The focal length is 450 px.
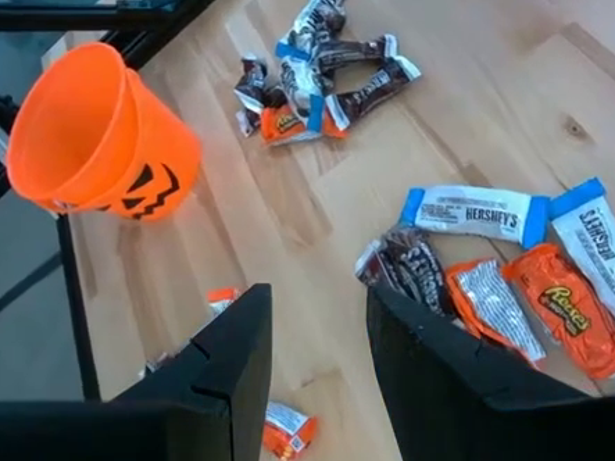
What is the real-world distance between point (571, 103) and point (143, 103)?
316mm

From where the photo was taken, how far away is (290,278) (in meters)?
0.36

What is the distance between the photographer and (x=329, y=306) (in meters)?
0.34

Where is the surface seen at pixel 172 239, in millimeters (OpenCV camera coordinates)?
(-131, 9, 434)

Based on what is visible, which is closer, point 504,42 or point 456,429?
point 456,429

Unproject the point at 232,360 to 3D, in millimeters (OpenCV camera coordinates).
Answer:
(-12, 20, 69)

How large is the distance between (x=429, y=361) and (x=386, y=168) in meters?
0.29

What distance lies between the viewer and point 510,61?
1.086ft

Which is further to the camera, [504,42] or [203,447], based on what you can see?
[504,42]

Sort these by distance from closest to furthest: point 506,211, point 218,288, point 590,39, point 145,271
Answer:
point 506,211 → point 590,39 → point 218,288 → point 145,271

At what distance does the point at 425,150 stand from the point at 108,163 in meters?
0.24

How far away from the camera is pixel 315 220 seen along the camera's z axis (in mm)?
367

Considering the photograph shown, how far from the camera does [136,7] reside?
19.27 inches

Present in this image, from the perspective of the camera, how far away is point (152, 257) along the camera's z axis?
44.0 cm

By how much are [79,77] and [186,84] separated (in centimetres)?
11.5

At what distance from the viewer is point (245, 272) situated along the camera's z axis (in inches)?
15.12

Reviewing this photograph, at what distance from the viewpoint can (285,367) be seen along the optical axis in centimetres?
34.2
